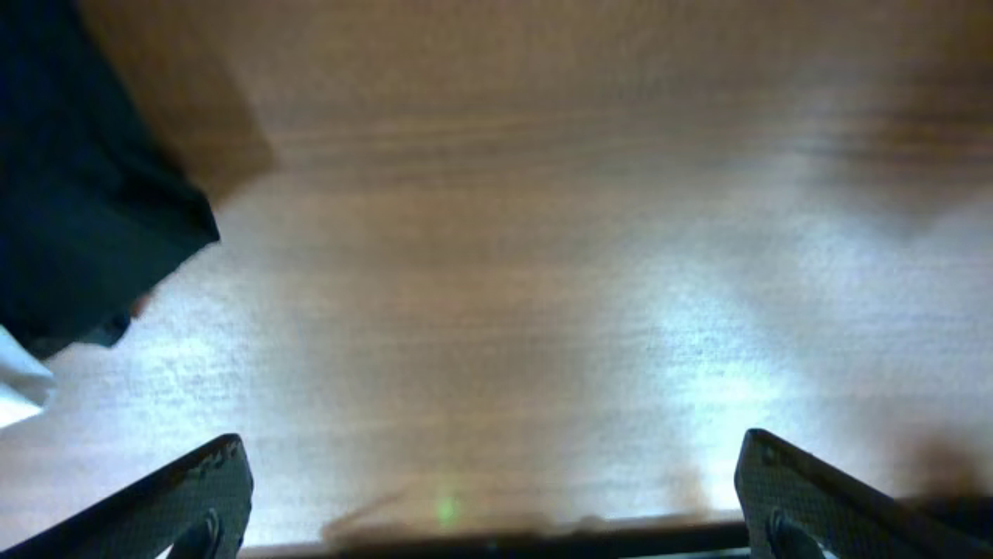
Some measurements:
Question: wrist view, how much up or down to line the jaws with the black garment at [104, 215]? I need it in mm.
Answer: 8 mm up.

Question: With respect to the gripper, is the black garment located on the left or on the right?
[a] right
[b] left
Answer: b

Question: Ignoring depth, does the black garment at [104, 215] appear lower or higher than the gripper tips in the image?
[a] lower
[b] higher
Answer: b

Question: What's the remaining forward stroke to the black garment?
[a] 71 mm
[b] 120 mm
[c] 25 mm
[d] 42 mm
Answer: b

